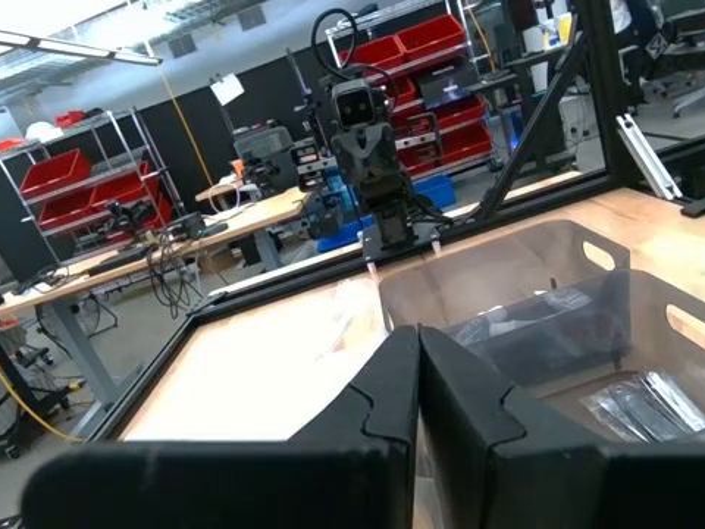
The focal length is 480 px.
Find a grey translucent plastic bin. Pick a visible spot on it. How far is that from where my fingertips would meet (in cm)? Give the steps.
Where the fingertips would meet: pixel (420, 353), depth ≈ 11.0 cm
Grey translucent plastic bin: pixel (486, 276), depth ≈ 47.6 cm
Ahead = object depth - fingertip depth = 47.6 - 11.0 = 36.6 cm
Right of the fingertips ≈ 10.1 cm
Down from the fingertips ≈ -1.2 cm
Total distance = sqrt(ahead^2 + right^2 + down^2) = sqrt(36.6^2 + 10.1^2 + (-1.2)^2) = 38.0 cm
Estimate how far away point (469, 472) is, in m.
0.068
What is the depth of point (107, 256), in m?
2.411
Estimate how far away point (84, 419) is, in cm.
271.4
